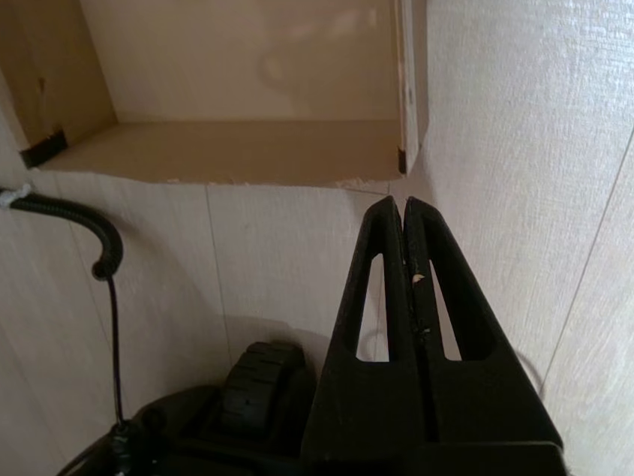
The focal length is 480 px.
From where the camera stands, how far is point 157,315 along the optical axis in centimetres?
68.8

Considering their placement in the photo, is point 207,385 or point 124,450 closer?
point 124,450

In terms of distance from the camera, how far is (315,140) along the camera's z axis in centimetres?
41.8

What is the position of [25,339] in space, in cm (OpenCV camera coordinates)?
(-46.5, 16.3, 82.0)

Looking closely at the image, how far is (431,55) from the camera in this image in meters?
0.400

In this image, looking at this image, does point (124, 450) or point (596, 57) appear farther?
point (124, 450)

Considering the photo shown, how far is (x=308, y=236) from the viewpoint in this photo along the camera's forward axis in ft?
1.763

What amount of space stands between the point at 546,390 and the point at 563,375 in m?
0.030

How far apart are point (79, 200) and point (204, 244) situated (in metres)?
0.159

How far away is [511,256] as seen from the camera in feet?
1.553

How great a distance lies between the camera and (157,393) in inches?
31.06

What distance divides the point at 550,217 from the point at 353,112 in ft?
0.690

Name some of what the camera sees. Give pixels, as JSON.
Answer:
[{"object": "shoebox", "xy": [404, 69]}]

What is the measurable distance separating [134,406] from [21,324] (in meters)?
0.218

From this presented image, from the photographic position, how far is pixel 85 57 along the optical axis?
0.466 metres

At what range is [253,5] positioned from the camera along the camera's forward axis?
415 millimetres

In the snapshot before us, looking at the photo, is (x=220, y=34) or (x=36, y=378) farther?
(x=36, y=378)

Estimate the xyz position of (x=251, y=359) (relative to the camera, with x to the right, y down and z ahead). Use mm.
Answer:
(-75, 141, 577)
